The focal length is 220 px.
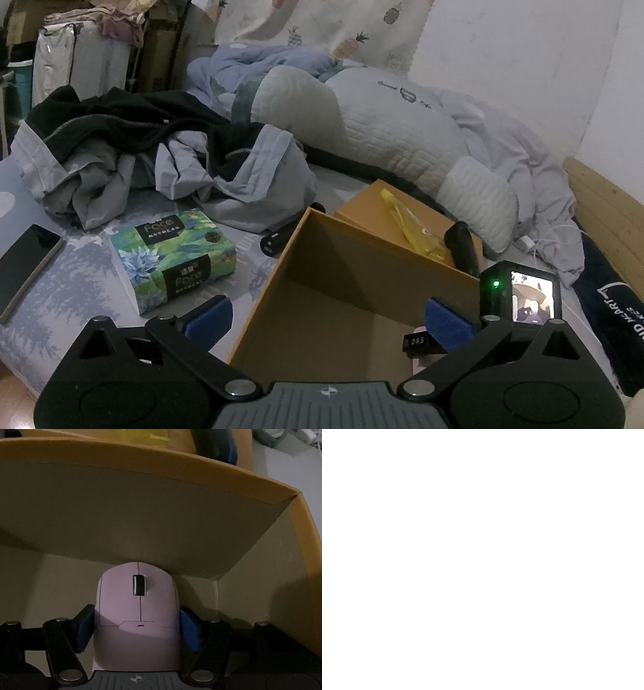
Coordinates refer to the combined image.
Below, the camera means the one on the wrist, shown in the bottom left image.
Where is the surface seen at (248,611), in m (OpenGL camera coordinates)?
(0.055, -0.032, -0.130)

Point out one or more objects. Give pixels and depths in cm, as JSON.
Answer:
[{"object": "pink mouse", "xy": [137, 610], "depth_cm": 11.5}, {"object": "open brown box", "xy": [110, 500], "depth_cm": 11.2}]

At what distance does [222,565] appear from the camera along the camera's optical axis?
0.164m

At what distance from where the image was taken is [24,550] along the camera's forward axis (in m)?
0.164

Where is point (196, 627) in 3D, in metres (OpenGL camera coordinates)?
(0.017, -0.032, -0.102)

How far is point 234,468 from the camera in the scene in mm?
89

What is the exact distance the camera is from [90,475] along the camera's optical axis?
0.097 meters

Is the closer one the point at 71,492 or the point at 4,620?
the point at 71,492

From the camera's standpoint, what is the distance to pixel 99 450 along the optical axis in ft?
0.276

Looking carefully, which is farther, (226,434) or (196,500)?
(226,434)

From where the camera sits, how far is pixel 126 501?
11.2cm

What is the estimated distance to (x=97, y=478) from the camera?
9.8 centimetres

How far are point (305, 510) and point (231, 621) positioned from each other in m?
0.093

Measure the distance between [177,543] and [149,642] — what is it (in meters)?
0.064

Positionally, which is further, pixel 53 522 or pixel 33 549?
pixel 33 549

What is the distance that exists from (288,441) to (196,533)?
0.504 meters

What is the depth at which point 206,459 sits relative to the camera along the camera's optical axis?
0.087 metres

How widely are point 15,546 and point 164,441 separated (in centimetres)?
16.3
